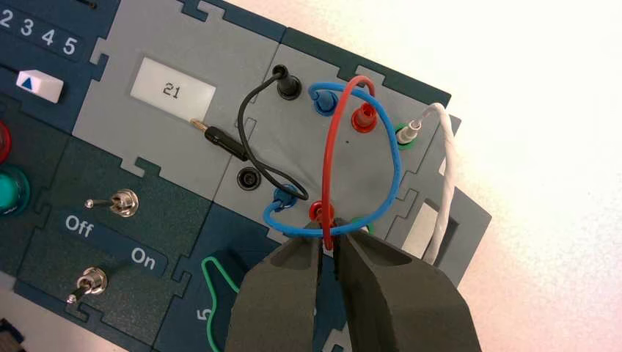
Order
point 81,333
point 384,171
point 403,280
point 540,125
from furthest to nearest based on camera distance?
point 81,333
point 540,125
point 384,171
point 403,280

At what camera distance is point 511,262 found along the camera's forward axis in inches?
10.03

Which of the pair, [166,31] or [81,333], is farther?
[81,333]

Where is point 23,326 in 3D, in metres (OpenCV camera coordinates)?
(-0.275, 0.147, 0.298)

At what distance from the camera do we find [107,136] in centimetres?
18.9

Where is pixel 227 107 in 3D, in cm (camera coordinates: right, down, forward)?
(-4.8, -3.9, 18.2)

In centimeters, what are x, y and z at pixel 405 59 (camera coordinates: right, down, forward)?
(7.8, -9.3, 25.2)

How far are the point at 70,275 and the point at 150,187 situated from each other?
79 mm

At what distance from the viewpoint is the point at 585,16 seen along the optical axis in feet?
0.784

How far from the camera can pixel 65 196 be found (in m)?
0.193

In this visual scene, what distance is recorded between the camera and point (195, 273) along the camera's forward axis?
0.612ft

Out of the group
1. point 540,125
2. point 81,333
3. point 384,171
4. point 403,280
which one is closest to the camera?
point 403,280

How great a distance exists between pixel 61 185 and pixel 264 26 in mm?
159

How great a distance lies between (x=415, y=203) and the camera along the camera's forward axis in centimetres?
17.3

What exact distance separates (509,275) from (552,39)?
0.191 meters

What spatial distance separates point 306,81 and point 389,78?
0.153 feet

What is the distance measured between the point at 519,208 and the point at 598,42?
0.461 feet

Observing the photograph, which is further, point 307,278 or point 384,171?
point 384,171

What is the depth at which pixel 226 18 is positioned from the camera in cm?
17.9

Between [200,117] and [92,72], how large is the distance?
0.243 feet

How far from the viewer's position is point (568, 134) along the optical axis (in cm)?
24.5

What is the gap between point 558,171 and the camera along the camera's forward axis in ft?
0.813

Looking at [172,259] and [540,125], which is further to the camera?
[540,125]
